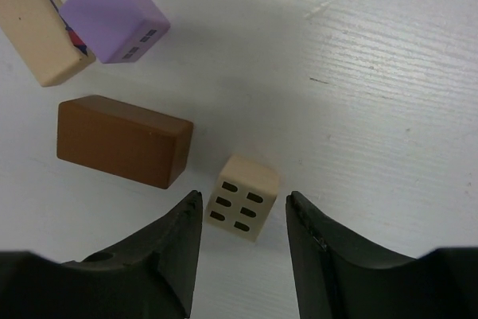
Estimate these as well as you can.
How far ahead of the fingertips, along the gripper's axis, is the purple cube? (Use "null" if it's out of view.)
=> 5.0 cm
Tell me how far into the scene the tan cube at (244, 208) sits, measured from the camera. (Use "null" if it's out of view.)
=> 15.2 cm
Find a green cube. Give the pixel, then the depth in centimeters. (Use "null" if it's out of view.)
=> null
